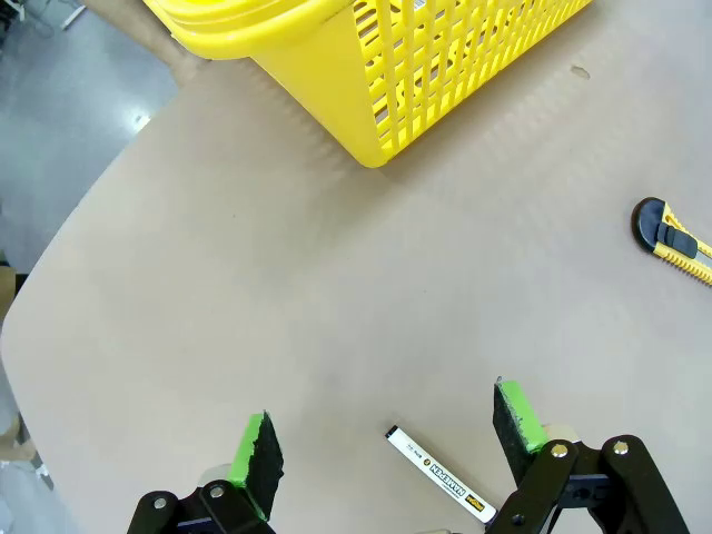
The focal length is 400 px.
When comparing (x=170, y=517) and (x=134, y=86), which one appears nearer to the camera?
(x=170, y=517)

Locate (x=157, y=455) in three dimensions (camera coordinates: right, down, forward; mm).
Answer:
(-154, 145, 267)

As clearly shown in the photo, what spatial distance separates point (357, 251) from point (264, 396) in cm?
11.4

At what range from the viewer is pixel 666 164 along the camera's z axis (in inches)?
8.72

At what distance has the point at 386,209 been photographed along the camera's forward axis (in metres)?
0.26

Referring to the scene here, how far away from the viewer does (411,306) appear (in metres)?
0.25

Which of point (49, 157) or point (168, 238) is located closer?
point (168, 238)

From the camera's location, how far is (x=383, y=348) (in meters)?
0.24

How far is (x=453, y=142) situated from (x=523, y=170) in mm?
50

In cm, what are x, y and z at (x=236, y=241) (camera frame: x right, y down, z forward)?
(-8.3, -2.0, 27.6)

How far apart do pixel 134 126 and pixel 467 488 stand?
179.3cm

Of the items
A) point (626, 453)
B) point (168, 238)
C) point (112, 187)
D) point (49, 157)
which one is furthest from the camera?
point (49, 157)

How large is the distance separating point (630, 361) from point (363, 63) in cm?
23.3

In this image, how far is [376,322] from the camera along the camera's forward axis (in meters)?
0.25

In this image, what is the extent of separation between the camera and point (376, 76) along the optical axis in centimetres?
15.8

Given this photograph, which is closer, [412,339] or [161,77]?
[412,339]

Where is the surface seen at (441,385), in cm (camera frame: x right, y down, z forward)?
(5.3, 7.0, 23.5)

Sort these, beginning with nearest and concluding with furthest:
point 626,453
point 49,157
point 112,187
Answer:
point 626,453
point 112,187
point 49,157

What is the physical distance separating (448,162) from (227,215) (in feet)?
0.52

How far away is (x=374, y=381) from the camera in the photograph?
244 mm

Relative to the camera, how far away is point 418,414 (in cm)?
23.5

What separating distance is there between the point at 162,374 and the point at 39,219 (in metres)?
1.92

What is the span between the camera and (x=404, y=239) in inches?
9.93
